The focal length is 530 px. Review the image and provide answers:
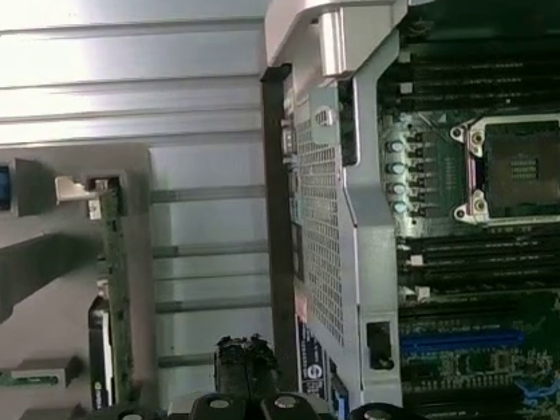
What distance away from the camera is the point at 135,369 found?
36.8 cm

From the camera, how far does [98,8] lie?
0.356 m

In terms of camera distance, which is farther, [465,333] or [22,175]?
[465,333]

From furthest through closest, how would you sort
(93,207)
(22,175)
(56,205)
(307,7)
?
(56,205)
(22,175)
(93,207)
(307,7)

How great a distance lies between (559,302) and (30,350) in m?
0.376

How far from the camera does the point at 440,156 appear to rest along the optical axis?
377mm

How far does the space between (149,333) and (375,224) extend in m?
0.217

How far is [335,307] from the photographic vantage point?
0.259 m

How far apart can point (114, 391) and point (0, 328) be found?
12.0 centimetres

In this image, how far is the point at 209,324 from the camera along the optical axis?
380 millimetres

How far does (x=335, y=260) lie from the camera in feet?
0.833

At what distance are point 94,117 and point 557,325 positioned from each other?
36.0 centimetres

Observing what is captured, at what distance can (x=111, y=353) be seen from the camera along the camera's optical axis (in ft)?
0.952

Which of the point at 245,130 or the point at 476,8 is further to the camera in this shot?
the point at 245,130

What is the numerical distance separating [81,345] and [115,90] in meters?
0.183

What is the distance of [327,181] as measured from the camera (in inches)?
10.12

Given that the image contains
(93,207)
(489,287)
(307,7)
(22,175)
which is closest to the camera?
(307,7)

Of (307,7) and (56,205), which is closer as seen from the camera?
(307,7)

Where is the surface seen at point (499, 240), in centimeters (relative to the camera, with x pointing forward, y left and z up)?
(38.5, -15.1, -2.1)

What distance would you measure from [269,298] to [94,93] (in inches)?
7.60

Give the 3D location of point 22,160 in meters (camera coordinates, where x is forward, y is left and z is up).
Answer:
(0.324, 0.166, 0.032)

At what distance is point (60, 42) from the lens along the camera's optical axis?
354mm

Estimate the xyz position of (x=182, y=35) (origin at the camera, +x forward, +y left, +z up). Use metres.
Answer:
(0.366, 0.069, 0.123)
